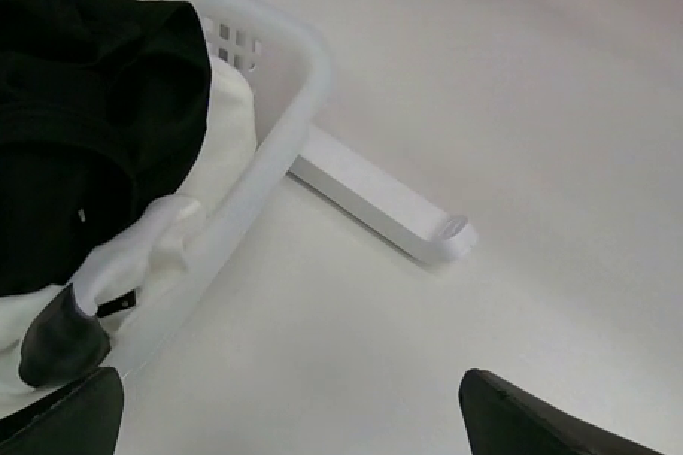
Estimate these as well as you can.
The white basket near column 279, row 54 and the black garment near column 11, row 112, which one is more close to the robot fingers?
Answer:
the black garment
